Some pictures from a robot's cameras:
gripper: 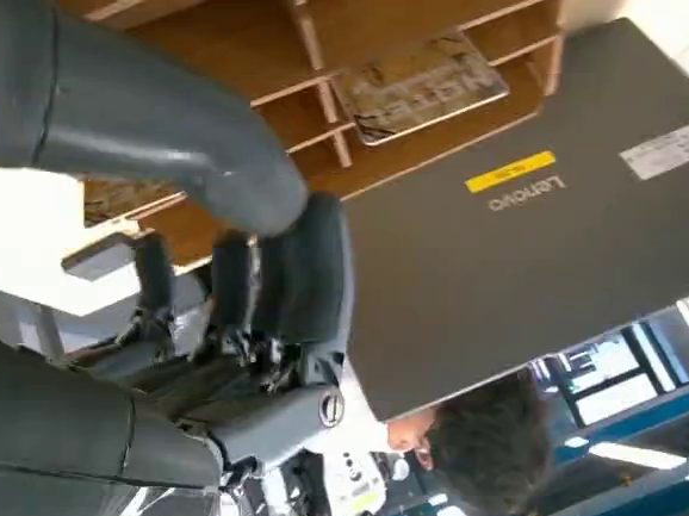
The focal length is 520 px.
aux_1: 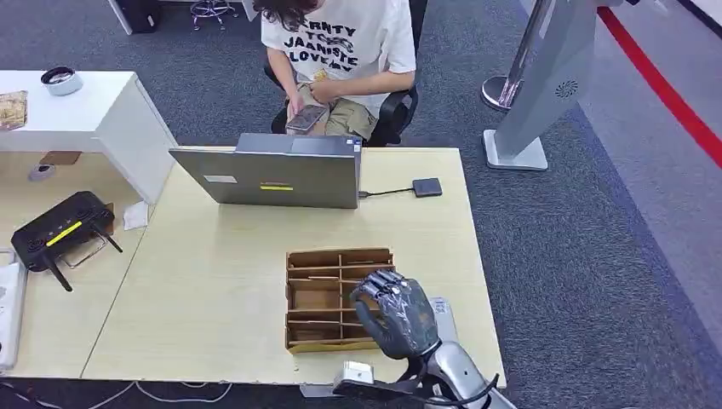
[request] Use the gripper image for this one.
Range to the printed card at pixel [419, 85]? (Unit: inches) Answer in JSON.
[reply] {"value_in": 7.6}
